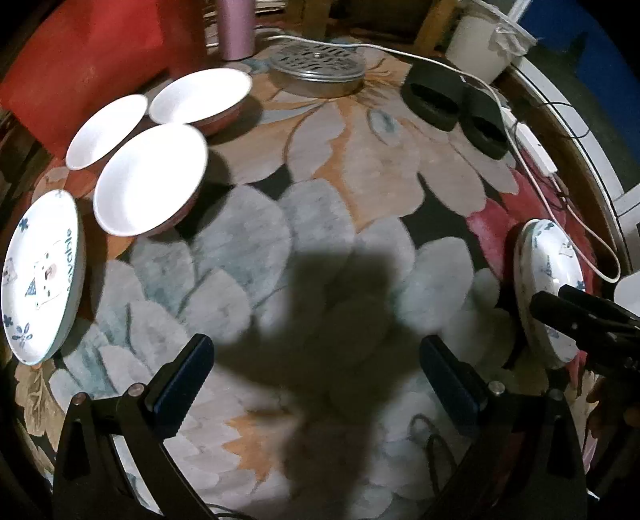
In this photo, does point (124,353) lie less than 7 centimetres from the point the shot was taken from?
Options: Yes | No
No
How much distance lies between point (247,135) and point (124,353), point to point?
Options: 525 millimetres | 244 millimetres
244 millimetres
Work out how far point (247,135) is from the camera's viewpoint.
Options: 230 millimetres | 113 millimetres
230 millimetres
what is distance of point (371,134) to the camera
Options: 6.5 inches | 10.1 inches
10.1 inches
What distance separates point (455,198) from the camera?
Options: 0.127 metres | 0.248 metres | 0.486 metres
0.248 metres
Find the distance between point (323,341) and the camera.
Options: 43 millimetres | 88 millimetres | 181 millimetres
181 millimetres
